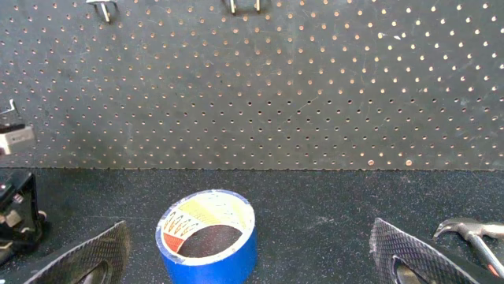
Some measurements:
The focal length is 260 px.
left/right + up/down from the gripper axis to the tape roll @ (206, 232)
Go 5.3 cm left and 15.4 cm down.
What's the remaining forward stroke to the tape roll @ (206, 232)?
13.7 cm or so.
